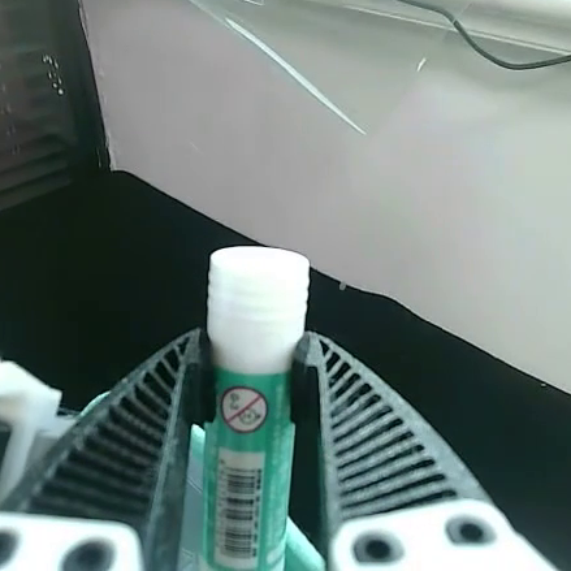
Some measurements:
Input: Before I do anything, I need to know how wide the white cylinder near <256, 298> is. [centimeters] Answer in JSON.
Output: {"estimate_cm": 2.2}
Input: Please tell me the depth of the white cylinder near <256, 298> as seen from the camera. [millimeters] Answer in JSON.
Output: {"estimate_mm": 126}
